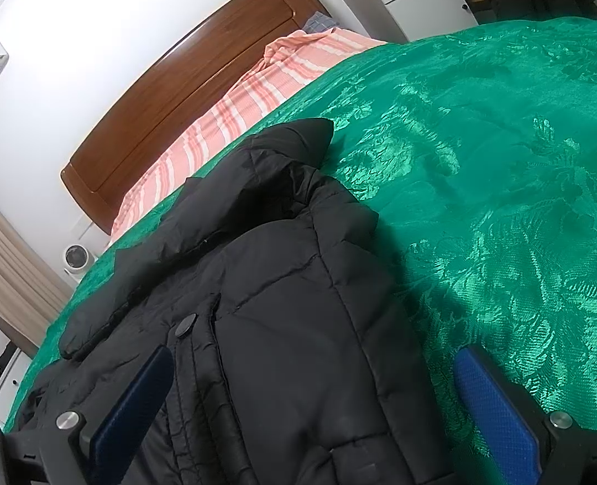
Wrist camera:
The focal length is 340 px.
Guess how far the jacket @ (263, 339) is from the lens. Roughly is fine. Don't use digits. One hundred twenty-eight millimetres
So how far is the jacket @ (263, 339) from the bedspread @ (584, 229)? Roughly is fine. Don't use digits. One hundred thirty millimetres
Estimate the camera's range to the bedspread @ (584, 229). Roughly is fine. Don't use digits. Ninety-two millimetres
